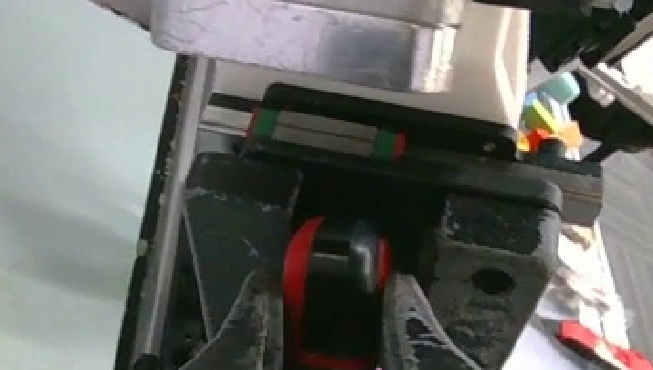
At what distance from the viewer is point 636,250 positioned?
3153 mm

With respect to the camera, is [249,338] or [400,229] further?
[400,229]

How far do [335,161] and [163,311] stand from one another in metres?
0.469

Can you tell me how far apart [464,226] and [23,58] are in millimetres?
582

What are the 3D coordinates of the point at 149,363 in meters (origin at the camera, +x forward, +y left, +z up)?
(0.567, 0.121, -0.123)

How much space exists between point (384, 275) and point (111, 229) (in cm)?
50.6

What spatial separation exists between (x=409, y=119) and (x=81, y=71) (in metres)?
0.577

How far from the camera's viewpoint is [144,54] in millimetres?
741

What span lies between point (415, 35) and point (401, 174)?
1.95 inches

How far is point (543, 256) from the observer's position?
143 millimetres

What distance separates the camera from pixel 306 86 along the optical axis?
6.31 inches

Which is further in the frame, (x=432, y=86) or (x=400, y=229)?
(x=400, y=229)

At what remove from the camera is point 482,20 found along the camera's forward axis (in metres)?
0.140

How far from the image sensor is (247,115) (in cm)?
16.3

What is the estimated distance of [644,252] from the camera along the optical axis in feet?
10.401

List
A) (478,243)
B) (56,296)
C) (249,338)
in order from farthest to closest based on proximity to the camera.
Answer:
(56,296), (478,243), (249,338)

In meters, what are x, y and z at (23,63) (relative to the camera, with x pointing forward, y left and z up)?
(0.650, 0.237, 0.095)

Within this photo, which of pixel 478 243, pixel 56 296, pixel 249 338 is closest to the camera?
pixel 249 338

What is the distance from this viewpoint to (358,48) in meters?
0.105

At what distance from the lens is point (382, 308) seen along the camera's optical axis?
0.126m

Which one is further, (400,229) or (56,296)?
(56,296)

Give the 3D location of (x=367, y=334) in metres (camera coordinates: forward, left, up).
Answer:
(0.135, -0.007, -0.025)

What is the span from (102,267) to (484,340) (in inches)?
18.62
